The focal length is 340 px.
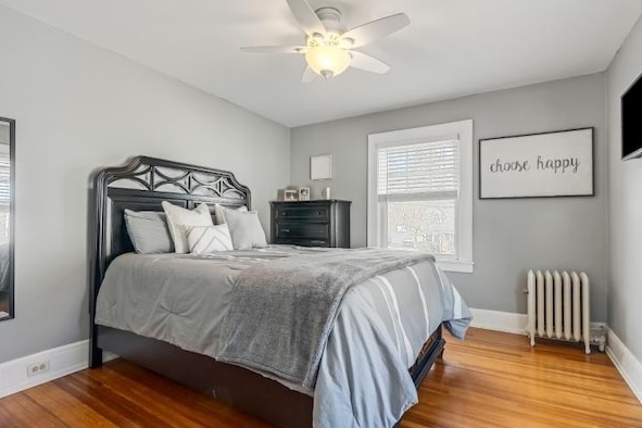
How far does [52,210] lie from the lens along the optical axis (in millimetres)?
2366

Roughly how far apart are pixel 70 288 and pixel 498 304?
383 centimetres

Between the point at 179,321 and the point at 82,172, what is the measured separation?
148 centimetres

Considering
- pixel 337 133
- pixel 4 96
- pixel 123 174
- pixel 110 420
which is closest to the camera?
pixel 110 420

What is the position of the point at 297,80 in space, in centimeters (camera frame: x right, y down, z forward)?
(-23, -130, 334)

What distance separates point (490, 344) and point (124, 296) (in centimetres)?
304

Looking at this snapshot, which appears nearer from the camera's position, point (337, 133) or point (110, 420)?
point (110, 420)

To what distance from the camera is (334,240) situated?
13.4ft

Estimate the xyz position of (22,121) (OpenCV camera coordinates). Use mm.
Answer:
(-1979, -614, 2235)

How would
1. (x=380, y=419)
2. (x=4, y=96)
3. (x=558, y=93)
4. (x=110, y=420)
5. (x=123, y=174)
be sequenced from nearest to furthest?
(x=380, y=419), (x=110, y=420), (x=4, y=96), (x=123, y=174), (x=558, y=93)

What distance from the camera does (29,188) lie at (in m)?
2.25

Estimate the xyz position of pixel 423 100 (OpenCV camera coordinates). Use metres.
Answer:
(1.14, -1.27, 3.84)

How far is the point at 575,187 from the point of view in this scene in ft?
10.4

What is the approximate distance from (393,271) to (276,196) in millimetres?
2924

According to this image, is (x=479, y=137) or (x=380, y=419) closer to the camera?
(x=380, y=419)

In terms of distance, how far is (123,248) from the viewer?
2.72m

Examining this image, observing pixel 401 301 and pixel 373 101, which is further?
pixel 373 101

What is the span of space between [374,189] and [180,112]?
2.34 metres

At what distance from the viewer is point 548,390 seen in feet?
7.21

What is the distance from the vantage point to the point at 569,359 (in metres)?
2.76

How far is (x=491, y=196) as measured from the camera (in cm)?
353

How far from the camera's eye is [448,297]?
262 centimetres

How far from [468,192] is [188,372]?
3.12 metres
